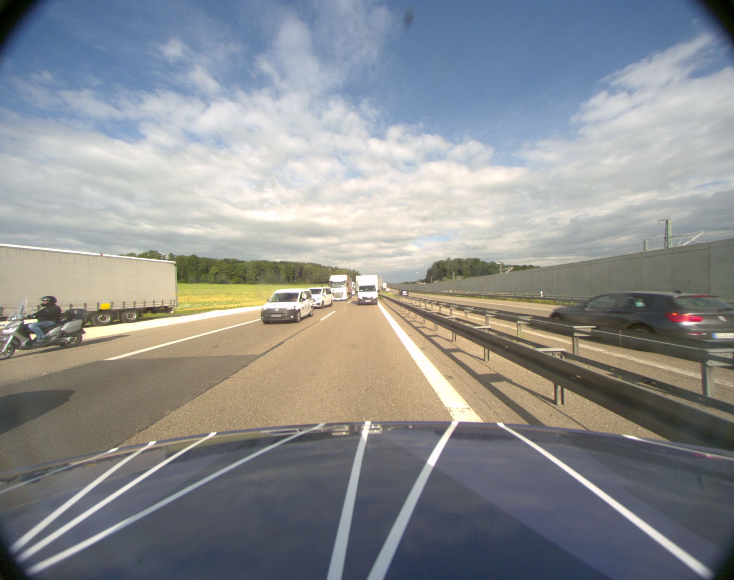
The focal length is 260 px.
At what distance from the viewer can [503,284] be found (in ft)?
152

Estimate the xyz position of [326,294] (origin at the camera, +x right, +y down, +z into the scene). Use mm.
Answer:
(-3829, 131, 23231)

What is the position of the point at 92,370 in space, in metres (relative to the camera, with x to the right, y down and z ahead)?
(-6.44, 1.81, 6.01)

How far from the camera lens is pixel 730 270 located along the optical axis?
1775 centimetres

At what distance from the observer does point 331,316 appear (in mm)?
16476

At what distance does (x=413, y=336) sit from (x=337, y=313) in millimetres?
10715

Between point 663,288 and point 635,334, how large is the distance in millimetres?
24245

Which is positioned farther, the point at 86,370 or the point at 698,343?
the point at 86,370

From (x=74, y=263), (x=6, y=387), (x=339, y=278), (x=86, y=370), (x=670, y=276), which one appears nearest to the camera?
(x=6, y=387)

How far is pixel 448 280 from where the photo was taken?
237 ft

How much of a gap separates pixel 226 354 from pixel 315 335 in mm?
3152

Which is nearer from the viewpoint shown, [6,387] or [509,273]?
[6,387]

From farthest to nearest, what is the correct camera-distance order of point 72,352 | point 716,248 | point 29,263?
point 716,248, point 29,263, point 72,352

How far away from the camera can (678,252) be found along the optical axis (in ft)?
68.0

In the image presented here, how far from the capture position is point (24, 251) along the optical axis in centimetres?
1168

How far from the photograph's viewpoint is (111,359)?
23.0ft

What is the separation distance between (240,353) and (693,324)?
10.4m

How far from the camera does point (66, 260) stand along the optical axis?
1301 centimetres

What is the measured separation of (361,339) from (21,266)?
1588 cm

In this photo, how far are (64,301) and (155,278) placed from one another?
14.9 feet

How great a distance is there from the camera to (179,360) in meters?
6.70

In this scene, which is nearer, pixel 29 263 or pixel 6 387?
pixel 6 387

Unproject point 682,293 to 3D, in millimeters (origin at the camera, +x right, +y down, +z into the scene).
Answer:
(25008, 39, 20514)
